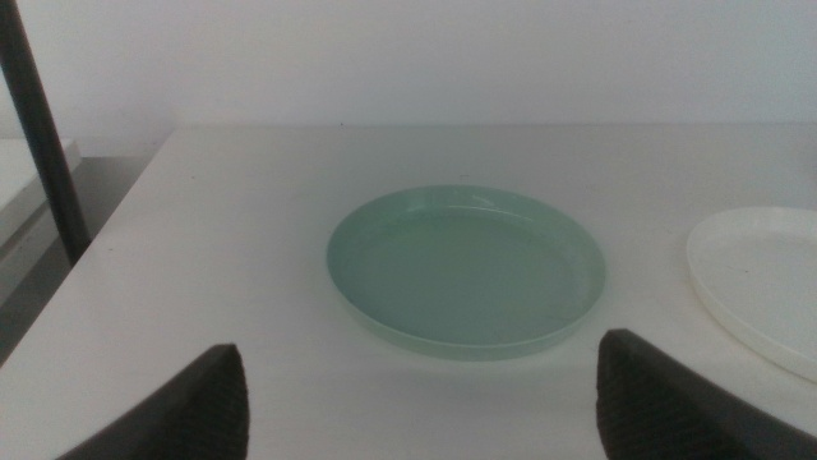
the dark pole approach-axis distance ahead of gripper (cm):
27.2
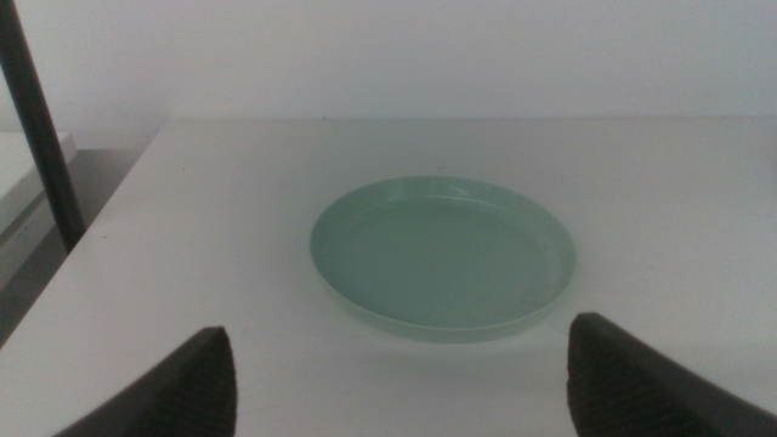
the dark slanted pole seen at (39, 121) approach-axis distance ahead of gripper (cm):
27.2
